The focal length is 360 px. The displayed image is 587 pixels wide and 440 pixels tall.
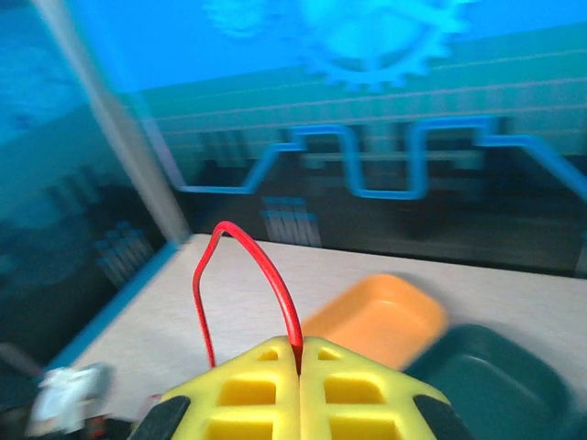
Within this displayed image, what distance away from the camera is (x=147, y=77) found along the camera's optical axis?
74.9 cm

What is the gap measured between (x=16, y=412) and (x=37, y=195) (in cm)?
51.2

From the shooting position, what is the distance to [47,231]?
733mm

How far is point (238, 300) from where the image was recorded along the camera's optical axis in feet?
2.494

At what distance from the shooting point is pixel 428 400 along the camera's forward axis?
61 millimetres

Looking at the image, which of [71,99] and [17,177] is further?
[71,99]

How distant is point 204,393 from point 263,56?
63.8 cm

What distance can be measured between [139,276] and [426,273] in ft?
2.284

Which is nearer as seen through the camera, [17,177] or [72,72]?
[17,177]

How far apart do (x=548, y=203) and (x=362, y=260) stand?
347 mm

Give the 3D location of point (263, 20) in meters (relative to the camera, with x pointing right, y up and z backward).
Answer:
(-0.051, 0.330, -0.579)

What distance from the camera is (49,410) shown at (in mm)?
411

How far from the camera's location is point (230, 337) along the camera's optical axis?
0.684 metres

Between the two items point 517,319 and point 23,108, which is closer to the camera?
point 517,319

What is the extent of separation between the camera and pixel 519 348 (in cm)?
46.7

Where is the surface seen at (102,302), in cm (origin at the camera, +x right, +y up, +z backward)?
(-46.1, -18.8, -85.4)

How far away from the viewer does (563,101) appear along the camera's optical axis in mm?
474

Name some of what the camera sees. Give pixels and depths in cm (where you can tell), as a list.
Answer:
- teal tray (486, 386): 49.8 cm
- lifted red cable (276, 285)
